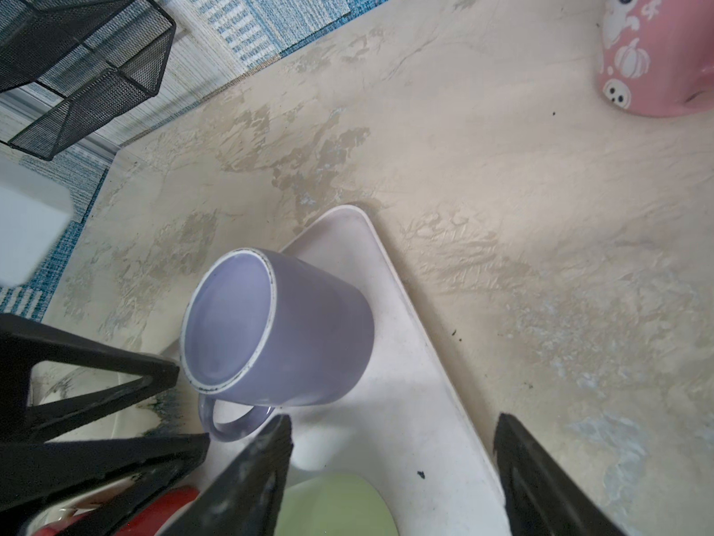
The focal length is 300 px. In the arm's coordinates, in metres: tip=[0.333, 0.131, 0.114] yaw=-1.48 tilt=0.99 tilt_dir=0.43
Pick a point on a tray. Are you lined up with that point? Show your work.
Tray: at (396, 432)
Spot straight below the gripper: (465, 427)
Offset right in the image: about -0.043 m
Offset up in the image: about -0.003 m
Image right, in the arm's axes = (cos(yaw), sin(yaw)) = (cos(-1.48), sin(-1.48)) = (0.091, -0.996)
Image up, in the arm's axes = (-sin(yaw), cos(yaw)) = (0.996, 0.091)
Move = offset right * image right + offset up * image up = -0.043 * (0.091, -0.996) + (-0.003) * (0.996, 0.091) = (-0.007, 0.043) m
Target = tip + move = (0.333, 0.131) + (-0.007, 0.043) = (0.326, 0.174) m
Length of the move = sqrt((-0.007)^2 + 0.043^2) = 0.044 m
Lined up (within 0.02 m)? 0.044 >= 0.02, so no
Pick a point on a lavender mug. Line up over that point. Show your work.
Lavender mug: at (278, 326)
Spot straight below the gripper: (465, 427)
Offset right in the image: about -0.065 m
Offset up in the image: about 0.043 m
Image right, in the arm's axes = (cos(yaw), sin(yaw)) = (cos(-1.48), sin(-1.48)) = (0.091, -0.996)
Image up, in the arm's axes = (-sin(yaw), cos(yaw)) = (0.996, 0.091)
Move = offset right * image right + offset up * image up = -0.065 * (0.091, -0.996) + 0.043 * (0.996, 0.091) = (0.037, 0.069) m
Target = tip + move = (0.333, 0.131) + (0.037, 0.069) = (0.370, 0.200) m
Length of the move = sqrt(0.037^2 + 0.069^2) = 0.078 m
Lined up before the move (within 0.02 m)? 0.078 >= 0.02, so no
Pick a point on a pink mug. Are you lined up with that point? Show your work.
Pink mug: at (688, 52)
Spot straight below the gripper: (465, 427)
Offset right in the image: about 0.135 m
Offset up in the image: about 0.149 m
Image right, in the arm's axes = (cos(yaw), sin(yaw)) = (cos(-1.48), sin(-1.48)) = (0.091, -0.996)
Image up, in the arm's axes = (-sin(yaw), cos(yaw)) = (0.996, 0.091)
Move = offset right * image right + offset up * image up = 0.135 * (0.091, -0.996) + 0.149 * (0.996, 0.091) = (0.161, -0.121) m
Target = tip + move = (0.333, 0.131) + (0.161, -0.121) = (0.494, 0.010) m
Length of the move = sqrt(0.161^2 + (-0.121)^2) = 0.201 m
Lined up (within 0.02 m)? 0.201 >= 0.02, so no
